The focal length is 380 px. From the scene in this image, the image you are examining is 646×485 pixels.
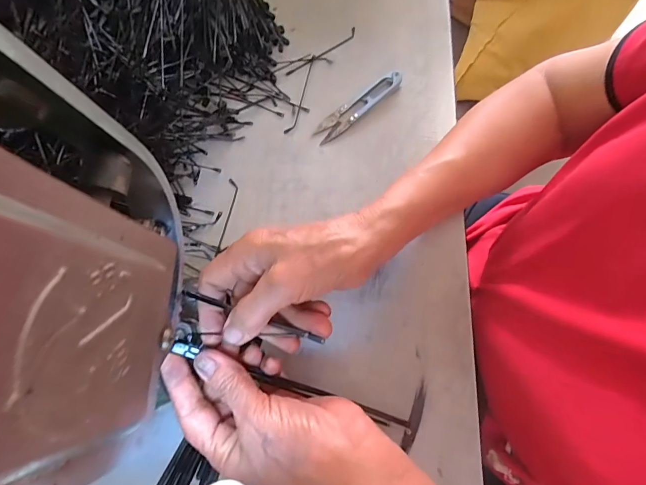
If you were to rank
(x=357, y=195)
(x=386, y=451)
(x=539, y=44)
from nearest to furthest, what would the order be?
(x=386, y=451)
(x=357, y=195)
(x=539, y=44)

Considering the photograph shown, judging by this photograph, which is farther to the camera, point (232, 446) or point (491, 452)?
point (491, 452)

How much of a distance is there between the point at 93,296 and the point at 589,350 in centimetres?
24.8

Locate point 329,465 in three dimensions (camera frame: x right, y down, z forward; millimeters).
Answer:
(4, 118, 208)

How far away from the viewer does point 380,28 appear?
1.259 feet

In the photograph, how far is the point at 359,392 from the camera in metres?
0.301

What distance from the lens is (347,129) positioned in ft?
1.164

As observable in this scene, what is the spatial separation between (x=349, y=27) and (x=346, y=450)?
14.82 inches

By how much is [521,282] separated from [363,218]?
0.425 ft

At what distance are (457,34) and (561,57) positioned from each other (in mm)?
1143

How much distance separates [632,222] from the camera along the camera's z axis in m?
0.203

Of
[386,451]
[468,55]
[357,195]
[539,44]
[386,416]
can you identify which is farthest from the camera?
[468,55]

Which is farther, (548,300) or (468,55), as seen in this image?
(468,55)

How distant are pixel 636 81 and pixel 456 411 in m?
0.262

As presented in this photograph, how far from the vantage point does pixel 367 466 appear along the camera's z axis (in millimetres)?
215

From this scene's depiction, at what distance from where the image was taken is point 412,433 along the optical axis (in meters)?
0.291

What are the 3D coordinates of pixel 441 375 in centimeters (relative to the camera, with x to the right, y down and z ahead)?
(9.5, 10.5, 30.3)

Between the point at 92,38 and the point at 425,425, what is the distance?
401 mm

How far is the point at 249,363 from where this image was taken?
26.4cm

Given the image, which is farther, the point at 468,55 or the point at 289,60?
the point at 468,55

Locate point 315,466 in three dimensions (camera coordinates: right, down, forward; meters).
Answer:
(-0.004, 0.118, 0.208)

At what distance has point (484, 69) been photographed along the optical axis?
1026 mm

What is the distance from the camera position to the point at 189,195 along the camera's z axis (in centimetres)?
34.9
